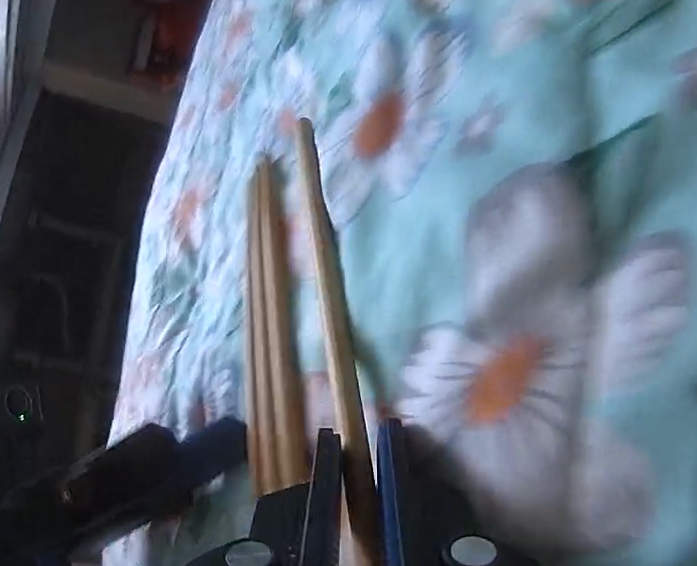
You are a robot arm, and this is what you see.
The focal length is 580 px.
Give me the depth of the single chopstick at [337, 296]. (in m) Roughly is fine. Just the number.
0.15

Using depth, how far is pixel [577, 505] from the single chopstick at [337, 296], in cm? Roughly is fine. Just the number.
9

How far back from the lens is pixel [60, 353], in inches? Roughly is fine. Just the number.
53

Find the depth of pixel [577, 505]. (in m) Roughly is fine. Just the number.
0.08

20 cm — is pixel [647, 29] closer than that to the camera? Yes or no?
Yes

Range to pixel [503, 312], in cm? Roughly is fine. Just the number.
11

